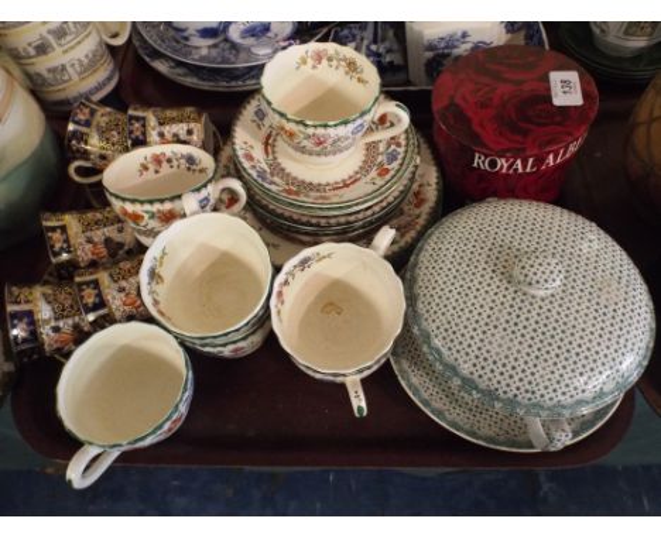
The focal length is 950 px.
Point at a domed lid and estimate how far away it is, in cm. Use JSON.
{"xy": [530, 309], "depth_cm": 59.9}
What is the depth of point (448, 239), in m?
0.637
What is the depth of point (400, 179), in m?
0.694
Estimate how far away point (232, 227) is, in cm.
69.4
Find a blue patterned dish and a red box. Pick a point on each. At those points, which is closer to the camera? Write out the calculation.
Blue patterned dish: pixel (198, 72), depth ≈ 80.8 cm
Red box: pixel (511, 120), depth ≈ 67.3 cm
Comparison: 67.3 < 80.8
Closer to the camera: red box
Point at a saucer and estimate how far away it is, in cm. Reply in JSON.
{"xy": [472, 409], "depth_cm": 66.1}
